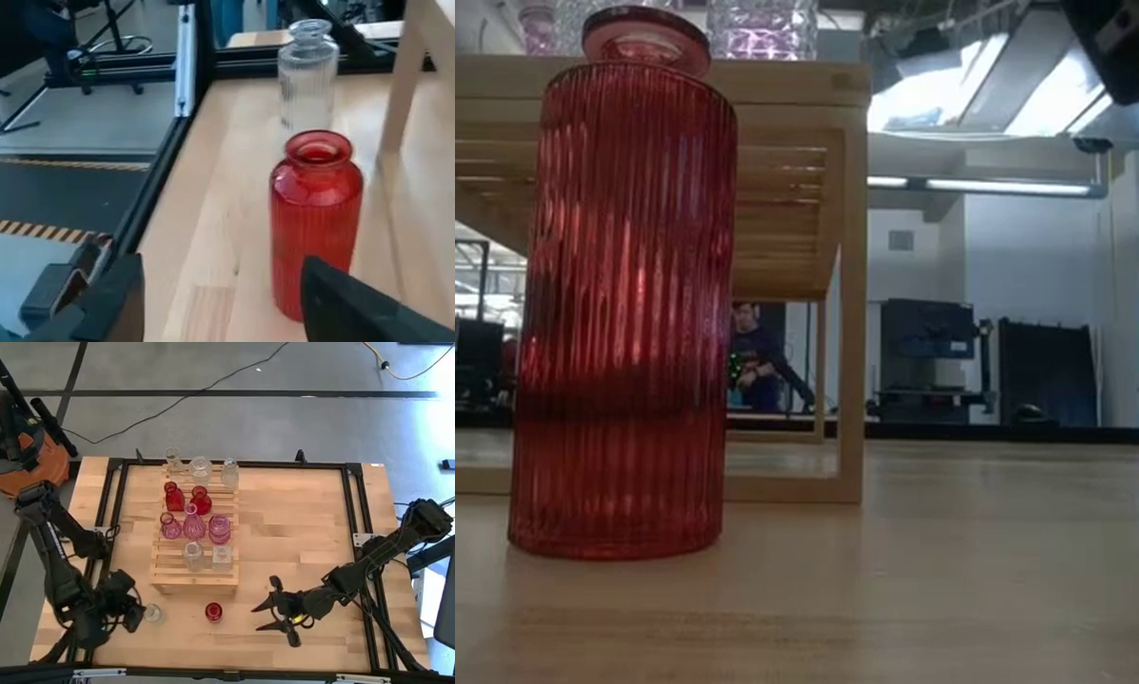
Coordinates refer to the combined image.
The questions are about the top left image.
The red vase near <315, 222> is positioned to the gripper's right.
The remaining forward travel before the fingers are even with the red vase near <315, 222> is 0.099 meters.
